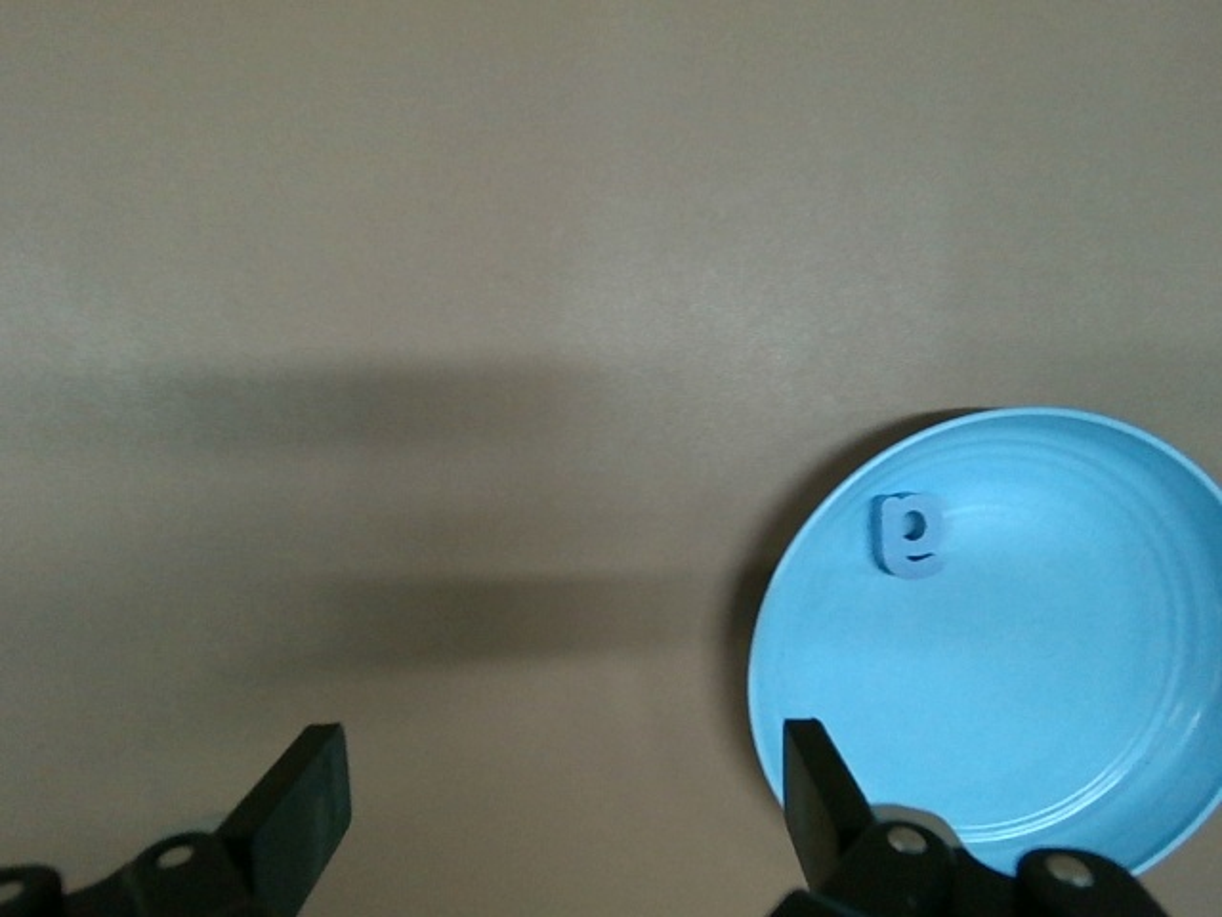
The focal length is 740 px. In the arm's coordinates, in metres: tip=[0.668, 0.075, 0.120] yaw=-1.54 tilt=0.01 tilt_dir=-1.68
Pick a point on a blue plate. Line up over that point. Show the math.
Blue plate: at (990, 612)
Going straight down, the gripper lands at: (579, 578)
Error right in the image ≈ 0.161 m
Error up in the image ≈ -0.016 m
Image right, in the arm's axes = (cos(yaw), sin(yaw)) = (cos(-1.54), sin(-1.54)) = (0.031, -1.000)
Image up, in the arm's axes = (-sin(yaw), cos(yaw)) = (1.000, 0.031)
Move = error right · image right + error up · image up = 0.161 · (0.031, -1.000) + (-0.016) · (1.000, 0.031) = (-0.011, -0.161) m
New position = tip + move = (0.668, 0.075) + (-0.011, -0.161) = (0.657, -0.086) m
Length of the move = √((-0.011)² + (-0.161)²) = 0.161 m
Already lined up (within 0.02 m)? 0.161 ≥ 0.02, so no
